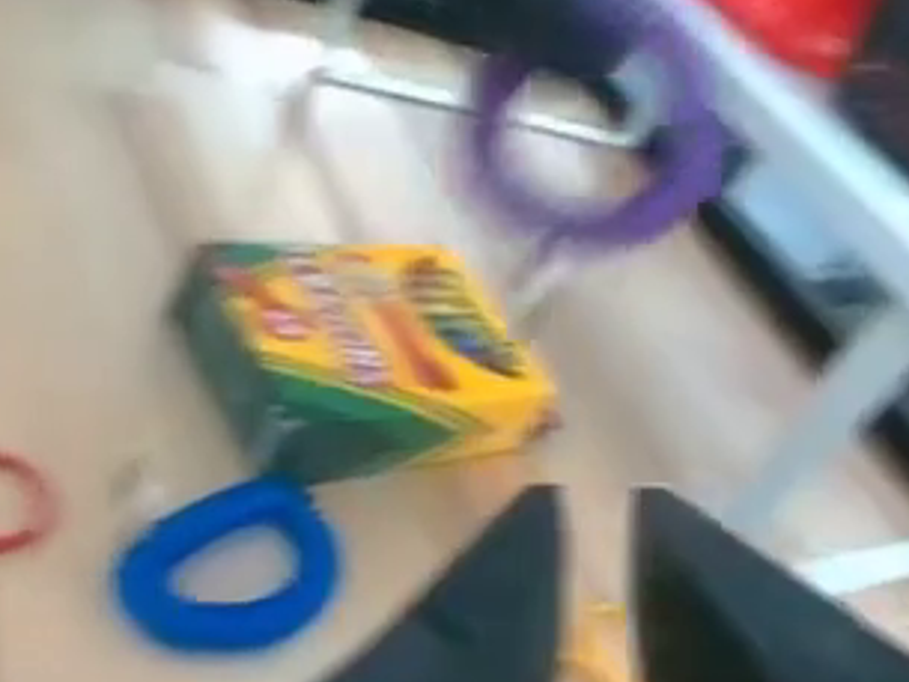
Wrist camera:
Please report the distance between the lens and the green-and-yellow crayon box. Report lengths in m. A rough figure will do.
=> 0.27 m
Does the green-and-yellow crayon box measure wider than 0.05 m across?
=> Yes
